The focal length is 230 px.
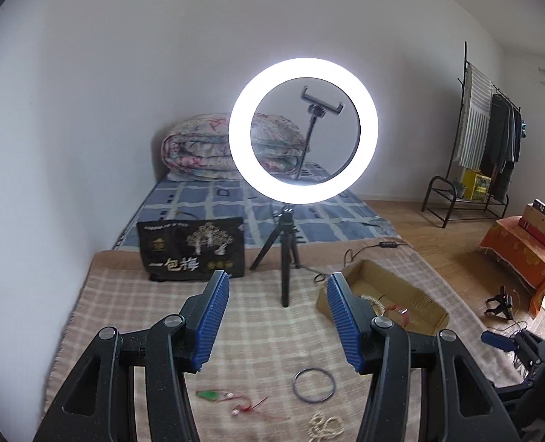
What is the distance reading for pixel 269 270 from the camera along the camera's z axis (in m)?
0.558

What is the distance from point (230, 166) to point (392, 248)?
2.712 ft

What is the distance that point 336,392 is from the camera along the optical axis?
28.8 centimetres

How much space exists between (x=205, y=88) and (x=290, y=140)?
0.750m

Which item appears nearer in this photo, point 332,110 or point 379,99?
point 332,110

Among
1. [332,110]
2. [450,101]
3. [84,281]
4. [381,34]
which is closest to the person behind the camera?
[332,110]

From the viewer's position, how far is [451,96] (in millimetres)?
1502

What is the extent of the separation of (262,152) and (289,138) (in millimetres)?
149

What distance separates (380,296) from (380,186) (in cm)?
165.7

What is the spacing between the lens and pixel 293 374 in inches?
12.64

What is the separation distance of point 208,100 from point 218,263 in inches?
49.53

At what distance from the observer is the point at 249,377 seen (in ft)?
1.024

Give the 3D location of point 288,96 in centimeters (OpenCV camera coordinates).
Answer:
(10.4, -84.8, 141.9)

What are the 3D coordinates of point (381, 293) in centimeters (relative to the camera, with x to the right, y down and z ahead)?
(25.9, 17.6, 49.3)

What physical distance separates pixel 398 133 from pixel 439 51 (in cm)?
101.4

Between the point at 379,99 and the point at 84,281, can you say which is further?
the point at 379,99

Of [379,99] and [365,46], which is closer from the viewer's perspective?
[365,46]

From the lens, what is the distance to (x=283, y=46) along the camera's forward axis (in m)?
1.228

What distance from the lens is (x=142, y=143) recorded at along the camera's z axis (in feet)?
2.735

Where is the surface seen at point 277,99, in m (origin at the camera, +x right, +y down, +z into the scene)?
(0.029, -0.825, 1.419)

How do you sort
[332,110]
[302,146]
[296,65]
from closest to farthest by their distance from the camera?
[296,65] < [332,110] < [302,146]

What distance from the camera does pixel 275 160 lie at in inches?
45.70

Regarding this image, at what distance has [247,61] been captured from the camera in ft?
4.104
